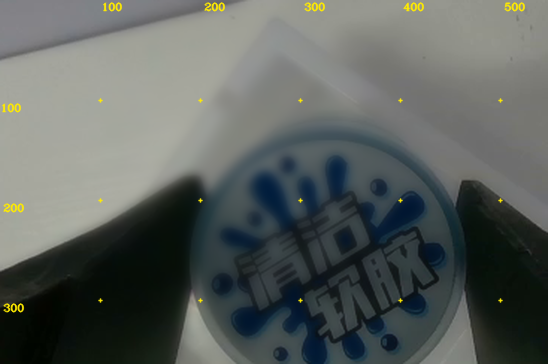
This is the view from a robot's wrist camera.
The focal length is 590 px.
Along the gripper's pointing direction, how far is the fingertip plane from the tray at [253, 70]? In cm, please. approximately 6.9 centimeters
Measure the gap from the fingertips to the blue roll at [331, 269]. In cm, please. approximately 2.9 centimeters
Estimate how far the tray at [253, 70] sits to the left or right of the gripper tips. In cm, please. left by 3.1 centimeters
